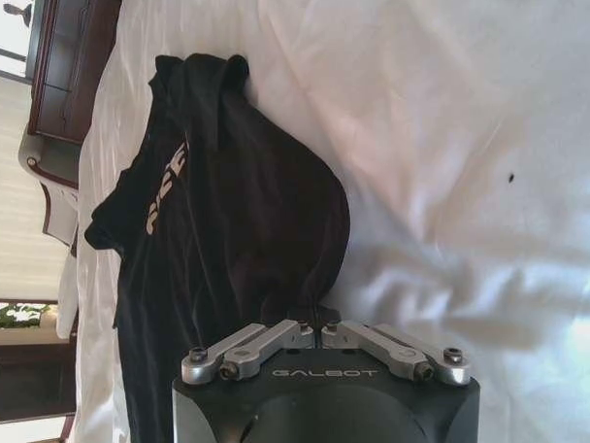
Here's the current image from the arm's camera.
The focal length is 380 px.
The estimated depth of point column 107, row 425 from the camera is 0.6 m.
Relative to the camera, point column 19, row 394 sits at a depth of 4.0 m.
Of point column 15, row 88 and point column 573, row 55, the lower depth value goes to point column 573, row 55.
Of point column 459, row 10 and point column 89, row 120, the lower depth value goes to point column 459, row 10.
